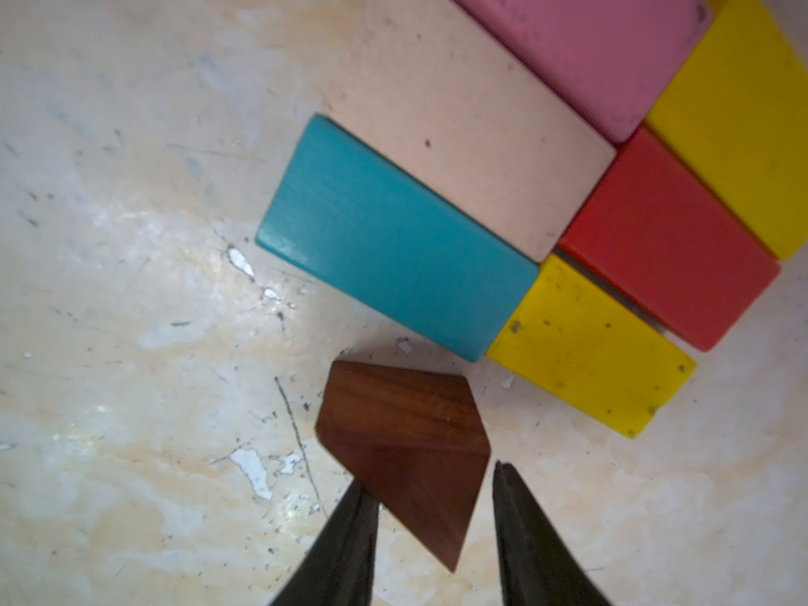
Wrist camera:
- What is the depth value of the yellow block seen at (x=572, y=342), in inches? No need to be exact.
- Roughly 4 inches from the viewpoint.
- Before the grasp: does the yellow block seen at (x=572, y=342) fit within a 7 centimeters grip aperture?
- yes
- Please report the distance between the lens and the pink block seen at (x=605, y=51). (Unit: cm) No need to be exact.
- The depth is 7 centimeters.
